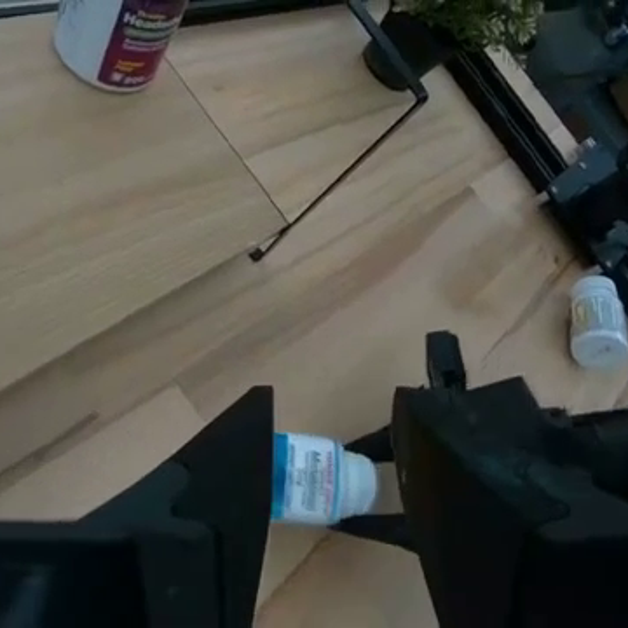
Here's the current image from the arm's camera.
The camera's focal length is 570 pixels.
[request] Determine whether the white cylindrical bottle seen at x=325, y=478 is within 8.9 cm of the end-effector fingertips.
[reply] nope
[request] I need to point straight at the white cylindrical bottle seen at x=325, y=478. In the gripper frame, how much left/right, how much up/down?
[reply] right by 1.0 cm, then down by 13.5 cm
